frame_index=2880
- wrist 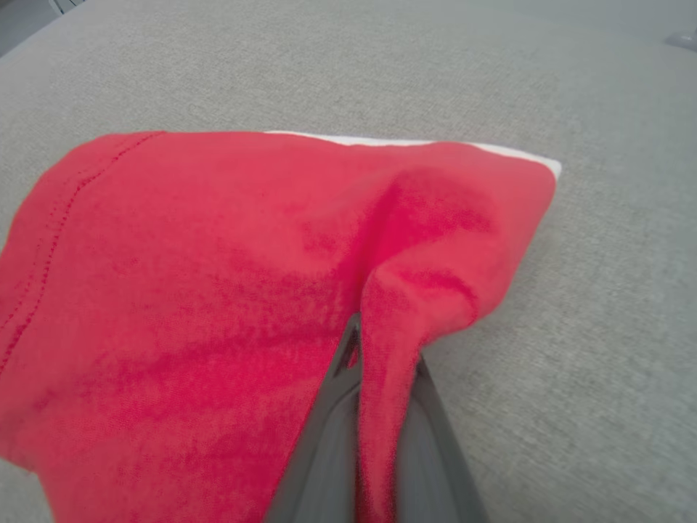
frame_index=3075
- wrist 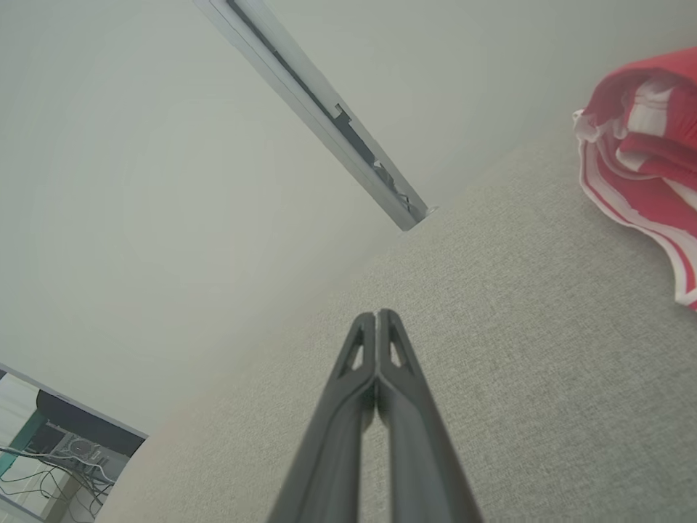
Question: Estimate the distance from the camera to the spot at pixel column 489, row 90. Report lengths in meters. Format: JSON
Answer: {"answer_m": 0.610}

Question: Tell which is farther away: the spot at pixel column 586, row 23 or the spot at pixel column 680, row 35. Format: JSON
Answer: {"answer": "spot at pixel column 586, row 23"}

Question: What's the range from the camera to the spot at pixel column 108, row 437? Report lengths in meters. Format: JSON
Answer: {"answer_m": 1.392}

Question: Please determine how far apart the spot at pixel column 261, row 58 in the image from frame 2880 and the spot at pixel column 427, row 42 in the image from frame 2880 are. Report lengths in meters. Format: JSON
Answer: {"answer_m": 0.110}

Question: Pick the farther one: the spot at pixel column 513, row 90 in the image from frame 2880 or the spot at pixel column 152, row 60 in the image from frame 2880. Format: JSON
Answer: {"answer": "spot at pixel column 152, row 60 in the image from frame 2880"}

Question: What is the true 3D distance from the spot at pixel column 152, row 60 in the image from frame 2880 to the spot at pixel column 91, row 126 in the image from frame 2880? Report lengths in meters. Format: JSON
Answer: {"answer_m": 0.077}

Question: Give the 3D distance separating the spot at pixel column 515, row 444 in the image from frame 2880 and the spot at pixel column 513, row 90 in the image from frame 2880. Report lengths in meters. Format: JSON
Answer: {"answer_m": 0.172}

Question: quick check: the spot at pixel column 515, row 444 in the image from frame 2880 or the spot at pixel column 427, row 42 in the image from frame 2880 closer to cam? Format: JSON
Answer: {"answer": "spot at pixel column 515, row 444 in the image from frame 2880"}

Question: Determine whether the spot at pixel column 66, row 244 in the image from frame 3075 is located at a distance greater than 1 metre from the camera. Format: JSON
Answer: {"answer": false}

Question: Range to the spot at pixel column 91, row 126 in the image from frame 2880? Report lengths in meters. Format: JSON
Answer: {"answer_m": 0.255}

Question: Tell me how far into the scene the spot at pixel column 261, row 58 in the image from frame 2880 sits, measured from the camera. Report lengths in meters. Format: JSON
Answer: {"answer_m": 0.253}

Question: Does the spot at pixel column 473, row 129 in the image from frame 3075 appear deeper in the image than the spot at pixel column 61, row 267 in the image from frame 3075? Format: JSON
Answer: {"answer": false}

